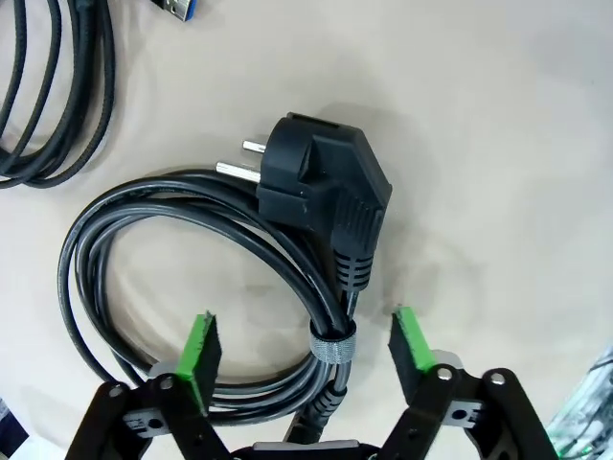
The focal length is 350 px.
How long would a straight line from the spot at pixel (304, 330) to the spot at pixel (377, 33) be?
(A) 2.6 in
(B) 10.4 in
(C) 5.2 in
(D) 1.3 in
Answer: (C) 5.2 in
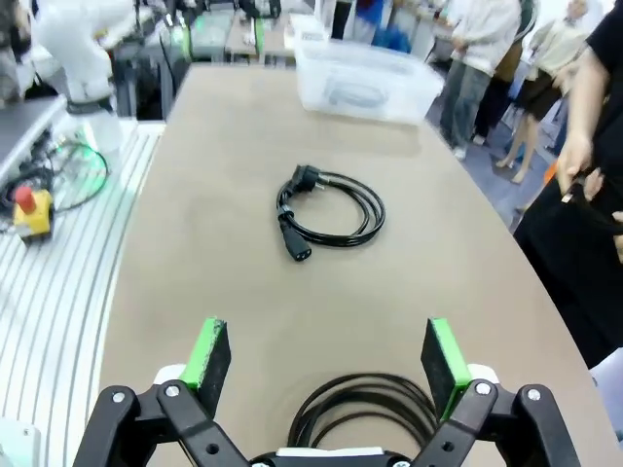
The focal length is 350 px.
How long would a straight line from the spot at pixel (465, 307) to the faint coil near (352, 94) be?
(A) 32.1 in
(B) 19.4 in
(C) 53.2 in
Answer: (B) 19.4 in
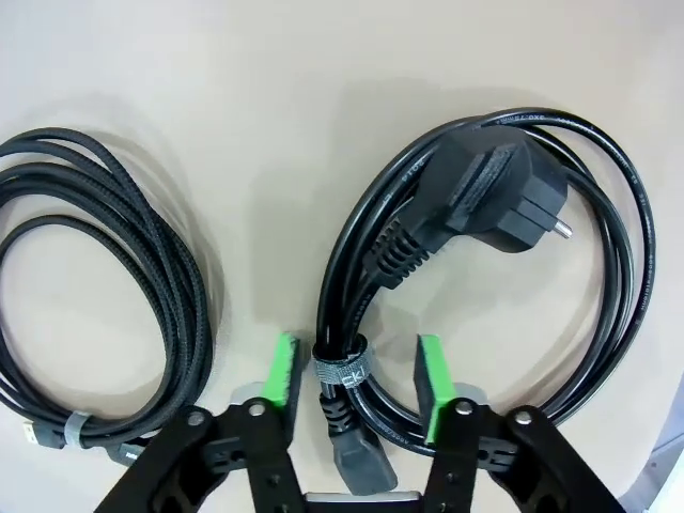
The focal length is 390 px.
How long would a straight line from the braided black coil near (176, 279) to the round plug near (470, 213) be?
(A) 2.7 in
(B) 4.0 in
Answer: (B) 4.0 in
